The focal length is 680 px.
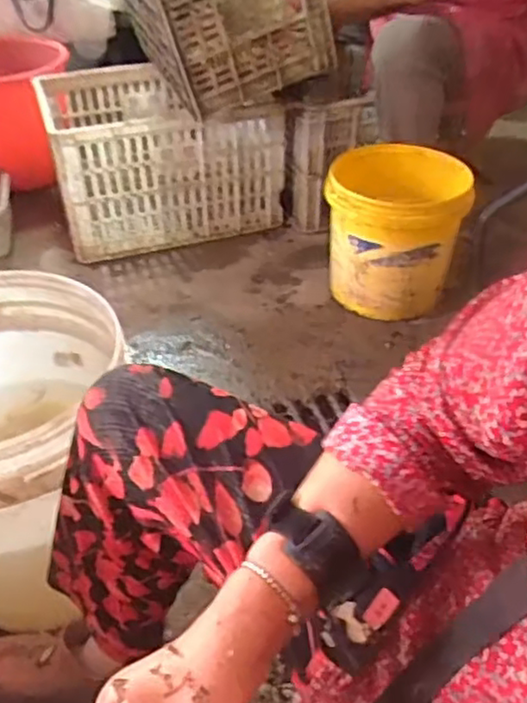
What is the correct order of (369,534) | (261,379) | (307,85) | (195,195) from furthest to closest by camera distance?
(195,195) → (307,85) → (261,379) → (369,534)

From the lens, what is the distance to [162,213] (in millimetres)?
1639

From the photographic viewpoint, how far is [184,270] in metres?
1.556

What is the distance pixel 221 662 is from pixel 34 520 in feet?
1.401

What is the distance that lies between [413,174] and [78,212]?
2.463 feet

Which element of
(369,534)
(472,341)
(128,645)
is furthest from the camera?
(128,645)

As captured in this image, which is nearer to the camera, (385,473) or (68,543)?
(385,473)

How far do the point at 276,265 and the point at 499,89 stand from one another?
63.2cm

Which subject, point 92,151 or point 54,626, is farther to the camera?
point 92,151

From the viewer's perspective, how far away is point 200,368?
131.0 cm

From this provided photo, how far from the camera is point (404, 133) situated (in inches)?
56.52

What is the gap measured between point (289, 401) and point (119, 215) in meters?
0.675

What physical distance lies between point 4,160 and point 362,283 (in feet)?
3.645

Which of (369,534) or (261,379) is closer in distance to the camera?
(369,534)

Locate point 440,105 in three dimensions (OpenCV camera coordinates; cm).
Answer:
(35.5, -49.3, 138.0)

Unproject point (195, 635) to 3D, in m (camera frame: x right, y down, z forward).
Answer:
(-0.037, 0.156, 0.367)

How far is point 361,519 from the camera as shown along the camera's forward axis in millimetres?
400

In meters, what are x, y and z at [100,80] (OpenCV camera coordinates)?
(-0.397, -0.661, 1.690)

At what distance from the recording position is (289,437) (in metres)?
0.547

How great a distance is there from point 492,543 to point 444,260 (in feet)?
3.001

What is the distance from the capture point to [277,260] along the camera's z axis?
164.1 centimetres

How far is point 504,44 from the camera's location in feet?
4.736

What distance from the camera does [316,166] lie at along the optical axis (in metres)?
1.568
